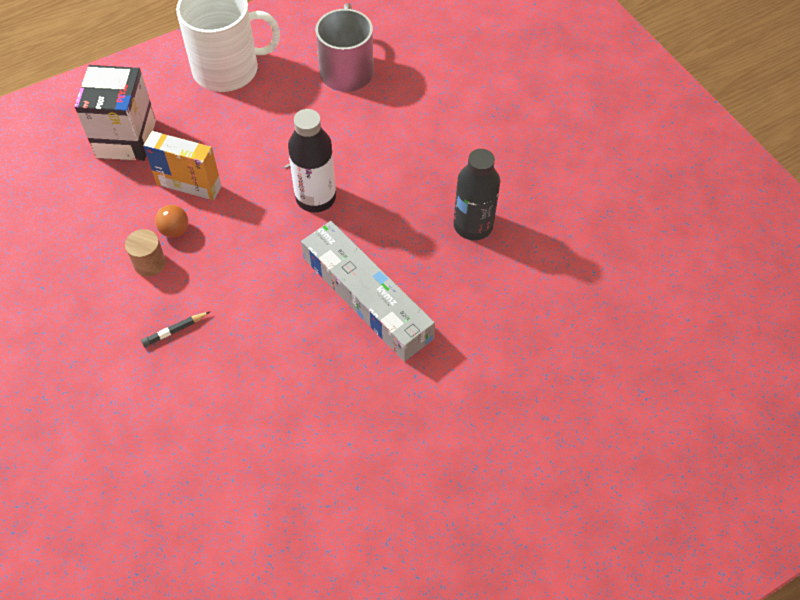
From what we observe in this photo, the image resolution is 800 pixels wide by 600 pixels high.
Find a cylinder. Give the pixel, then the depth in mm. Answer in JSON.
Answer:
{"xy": [145, 252], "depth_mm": 1107}

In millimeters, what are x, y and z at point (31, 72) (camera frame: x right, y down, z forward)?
(-878, -542, 2267)

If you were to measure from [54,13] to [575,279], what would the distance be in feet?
5.802

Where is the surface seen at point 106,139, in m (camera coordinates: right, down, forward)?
(-0.370, -0.202, 1.200)

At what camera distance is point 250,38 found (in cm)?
126.1

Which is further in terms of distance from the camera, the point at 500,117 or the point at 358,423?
the point at 500,117

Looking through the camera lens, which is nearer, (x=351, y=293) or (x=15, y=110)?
(x=351, y=293)

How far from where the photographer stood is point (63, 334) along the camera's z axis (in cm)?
110.0

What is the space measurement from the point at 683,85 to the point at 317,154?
0.541m

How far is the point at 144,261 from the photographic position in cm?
111.4

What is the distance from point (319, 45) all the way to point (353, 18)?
6.7cm

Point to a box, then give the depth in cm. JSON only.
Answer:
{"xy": [183, 165], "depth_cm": 115.5}

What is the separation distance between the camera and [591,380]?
1074 millimetres

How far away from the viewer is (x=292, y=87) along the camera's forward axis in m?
1.300

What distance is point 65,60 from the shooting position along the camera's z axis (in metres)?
2.288

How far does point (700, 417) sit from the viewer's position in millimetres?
1052

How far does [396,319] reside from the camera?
42.04 inches

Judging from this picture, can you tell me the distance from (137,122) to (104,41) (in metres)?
1.264

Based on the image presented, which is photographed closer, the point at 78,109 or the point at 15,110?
the point at 78,109
